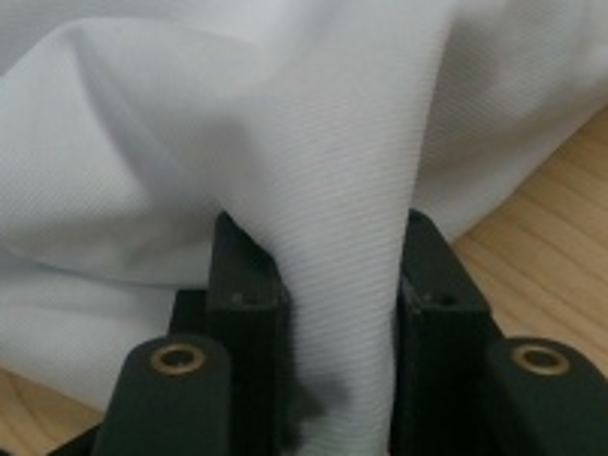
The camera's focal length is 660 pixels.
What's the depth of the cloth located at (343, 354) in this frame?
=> About 8.2 centimetres.
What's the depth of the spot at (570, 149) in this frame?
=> About 16.5 centimetres.
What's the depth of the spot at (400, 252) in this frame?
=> About 8.7 centimetres.
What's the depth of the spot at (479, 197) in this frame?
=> About 14.3 centimetres.
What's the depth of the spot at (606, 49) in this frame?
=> About 13.5 centimetres.
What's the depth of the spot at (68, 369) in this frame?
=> About 10.3 centimetres.
